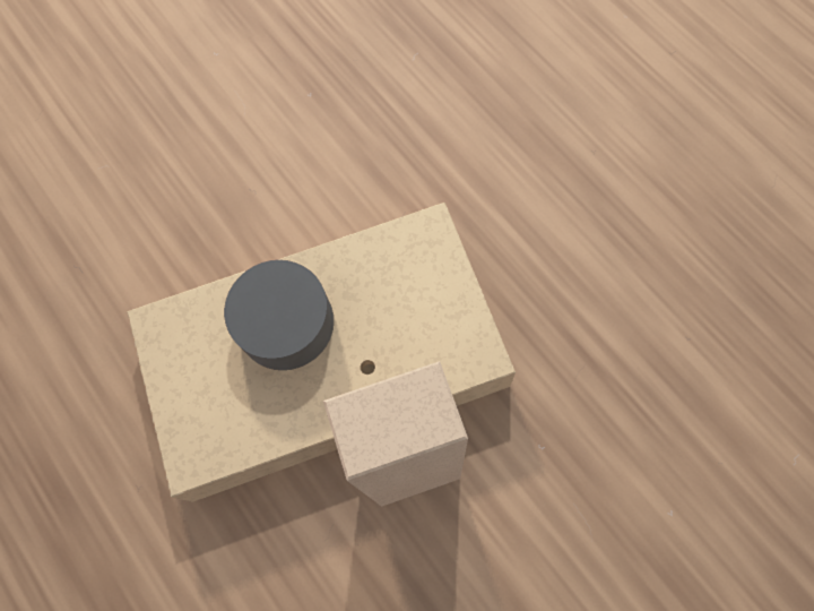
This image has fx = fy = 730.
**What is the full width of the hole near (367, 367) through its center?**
0.7 cm

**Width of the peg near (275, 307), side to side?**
4.2 cm

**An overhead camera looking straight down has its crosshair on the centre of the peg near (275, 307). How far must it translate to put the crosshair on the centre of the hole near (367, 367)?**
4.1 cm

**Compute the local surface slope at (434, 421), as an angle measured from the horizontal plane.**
0°

